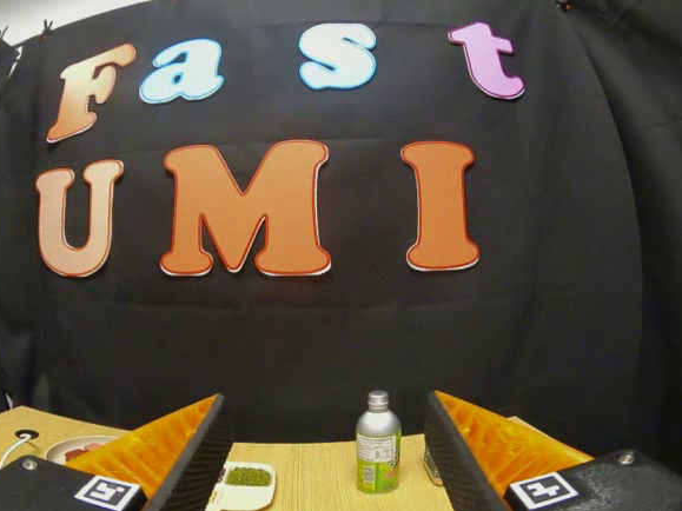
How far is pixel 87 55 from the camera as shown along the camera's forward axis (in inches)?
39.21

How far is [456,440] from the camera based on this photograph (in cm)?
10.3

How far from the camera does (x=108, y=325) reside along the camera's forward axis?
862 millimetres

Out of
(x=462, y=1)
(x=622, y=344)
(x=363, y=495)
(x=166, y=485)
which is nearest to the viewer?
(x=166, y=485)

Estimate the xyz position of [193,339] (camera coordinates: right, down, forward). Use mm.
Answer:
(-341, 228, 839)

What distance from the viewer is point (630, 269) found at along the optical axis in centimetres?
75.1

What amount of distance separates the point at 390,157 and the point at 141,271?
67.8 centimetres

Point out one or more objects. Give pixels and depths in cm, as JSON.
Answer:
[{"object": "plate", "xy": [64, 448], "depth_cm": 49.0}, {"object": "small bottle", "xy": [378, 444], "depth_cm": 46.6}, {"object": "little white dish", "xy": [245, 486], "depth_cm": 47.4}]

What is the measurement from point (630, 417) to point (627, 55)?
3.723ft

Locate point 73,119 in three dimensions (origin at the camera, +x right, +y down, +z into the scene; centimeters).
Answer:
(-85.1, -48.8, 94.5)

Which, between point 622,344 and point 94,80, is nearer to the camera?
point 622,344

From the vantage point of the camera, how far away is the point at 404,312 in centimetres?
82.4

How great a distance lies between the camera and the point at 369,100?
0.893 m

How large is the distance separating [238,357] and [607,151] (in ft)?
3.497

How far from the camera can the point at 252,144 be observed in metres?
0.892

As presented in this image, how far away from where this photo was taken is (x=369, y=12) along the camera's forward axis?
3.158 ft

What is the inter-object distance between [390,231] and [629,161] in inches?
27.02
